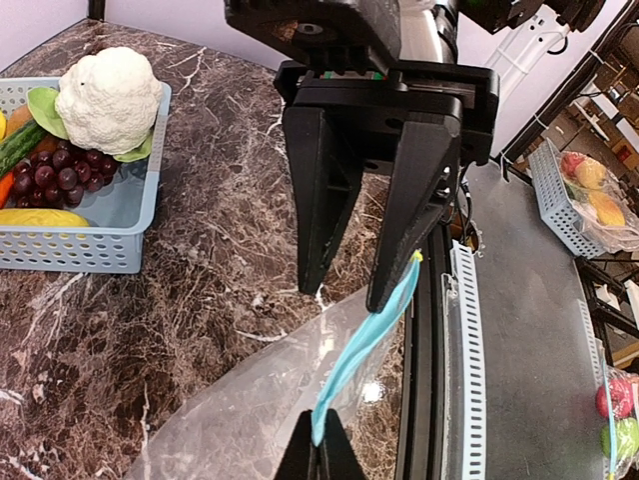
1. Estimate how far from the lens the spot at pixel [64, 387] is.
21.5 cm
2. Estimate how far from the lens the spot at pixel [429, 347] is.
36.8 cm
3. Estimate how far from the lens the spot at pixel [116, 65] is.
25.0 cm
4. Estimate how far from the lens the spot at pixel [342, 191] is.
17.2 cm
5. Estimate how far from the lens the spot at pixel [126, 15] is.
57.4 cm
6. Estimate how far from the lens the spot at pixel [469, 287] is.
44.6 cm
